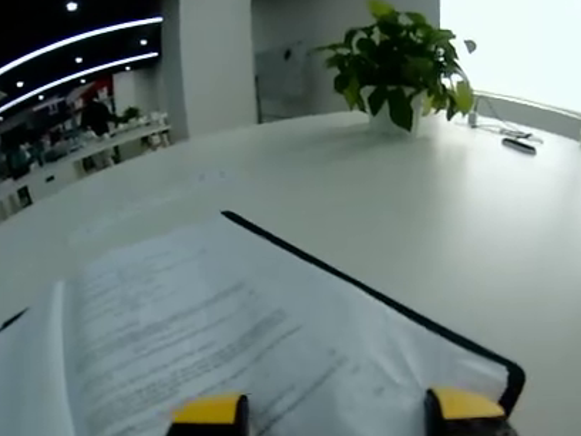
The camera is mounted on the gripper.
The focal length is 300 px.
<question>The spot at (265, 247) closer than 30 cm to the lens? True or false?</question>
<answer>true</answer>
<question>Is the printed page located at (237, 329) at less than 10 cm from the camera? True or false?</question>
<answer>false</answer>
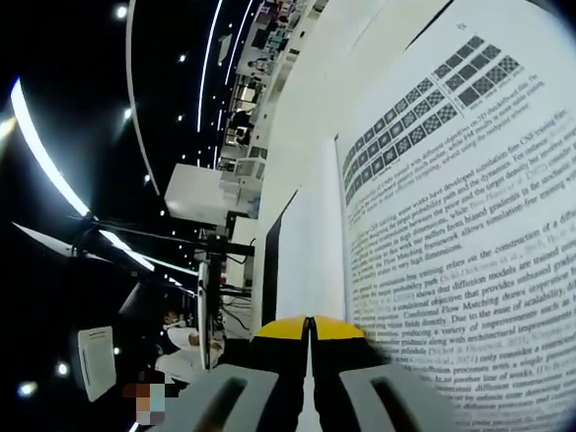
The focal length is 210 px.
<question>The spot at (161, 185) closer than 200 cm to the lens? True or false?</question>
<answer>false</answer>
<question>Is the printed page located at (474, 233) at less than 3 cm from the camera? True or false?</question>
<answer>false</answer>
